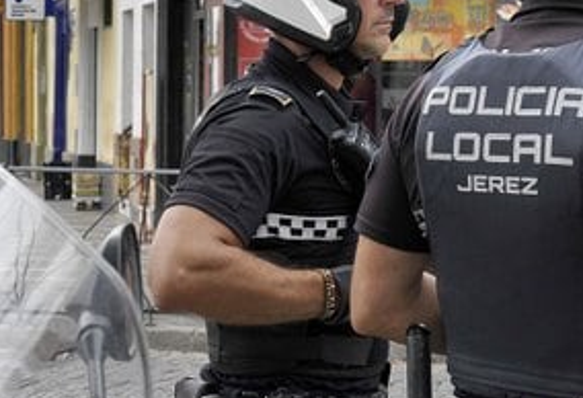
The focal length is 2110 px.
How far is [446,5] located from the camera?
1761cm

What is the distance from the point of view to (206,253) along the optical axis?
3452mm

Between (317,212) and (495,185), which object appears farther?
(317,212)

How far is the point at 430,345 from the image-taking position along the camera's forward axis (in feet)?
10.6

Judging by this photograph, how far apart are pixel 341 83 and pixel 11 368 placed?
5.33 ft

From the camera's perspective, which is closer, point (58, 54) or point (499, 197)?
point (499, 197)

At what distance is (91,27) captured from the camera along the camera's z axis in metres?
30.5

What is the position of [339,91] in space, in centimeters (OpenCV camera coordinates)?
(8, -19, 371)

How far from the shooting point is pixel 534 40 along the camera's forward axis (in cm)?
284

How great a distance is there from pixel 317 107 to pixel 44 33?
32613mm

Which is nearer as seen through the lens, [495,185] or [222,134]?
[495,185]

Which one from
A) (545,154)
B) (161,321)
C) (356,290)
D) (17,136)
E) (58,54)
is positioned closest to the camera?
(545,154)

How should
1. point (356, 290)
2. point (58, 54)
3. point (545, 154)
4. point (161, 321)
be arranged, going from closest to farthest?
point (545, 154), point (356, 290), point (161, 321), point (58, 54)

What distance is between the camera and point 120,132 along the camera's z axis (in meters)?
25.9

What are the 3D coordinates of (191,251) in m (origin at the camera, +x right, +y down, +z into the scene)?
(-0.16, 0.09, 3.46)

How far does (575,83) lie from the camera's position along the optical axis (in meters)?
2.73

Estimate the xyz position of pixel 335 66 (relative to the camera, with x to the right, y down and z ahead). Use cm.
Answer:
(8, -23, 372)

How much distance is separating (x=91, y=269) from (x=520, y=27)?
863mm

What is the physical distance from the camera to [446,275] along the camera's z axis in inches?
114

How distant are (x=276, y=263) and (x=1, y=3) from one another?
38.9m

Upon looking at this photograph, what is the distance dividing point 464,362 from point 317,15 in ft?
3.07

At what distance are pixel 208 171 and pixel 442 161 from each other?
0.73 metres

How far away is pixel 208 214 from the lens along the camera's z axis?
137 inches
